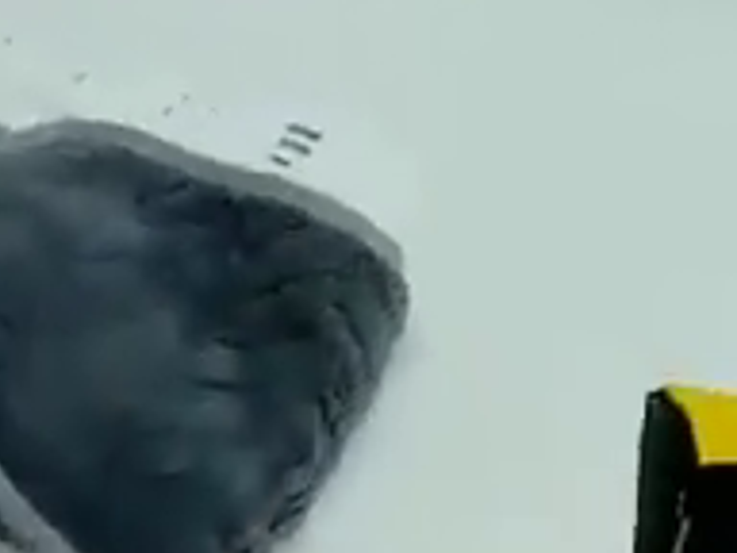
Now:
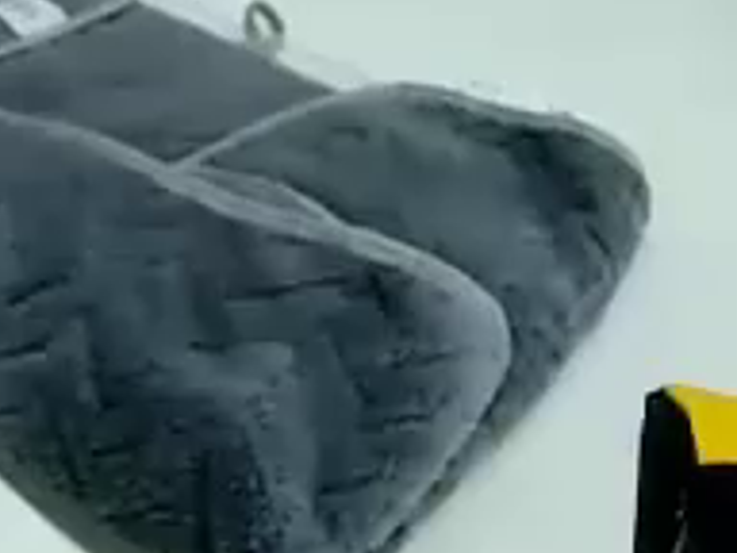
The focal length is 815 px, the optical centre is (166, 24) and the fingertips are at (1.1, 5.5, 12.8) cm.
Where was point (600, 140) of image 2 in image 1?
[332, 216]
